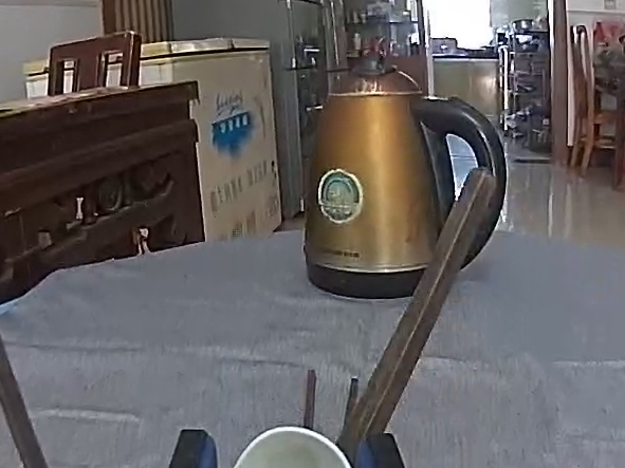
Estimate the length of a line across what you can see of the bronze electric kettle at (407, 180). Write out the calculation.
True size: about 20.4 cm
Edges: (393, 296), (419, 88)
Apparent size = sqrt((419 - 393)^2 + (296 - 88)^2) = 210 px
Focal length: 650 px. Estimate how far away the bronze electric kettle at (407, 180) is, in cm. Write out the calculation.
Distance = focal length * true size / apparent size = 650 * 20.4 / 210 = 63.1 cm
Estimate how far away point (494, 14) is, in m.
4.524
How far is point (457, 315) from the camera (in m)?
0.574
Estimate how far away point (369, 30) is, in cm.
461.2
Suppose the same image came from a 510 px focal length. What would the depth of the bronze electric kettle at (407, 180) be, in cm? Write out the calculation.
Distance = focal length * true size / apparent size = 510 * 20.4 / 210 = 49.5 cm
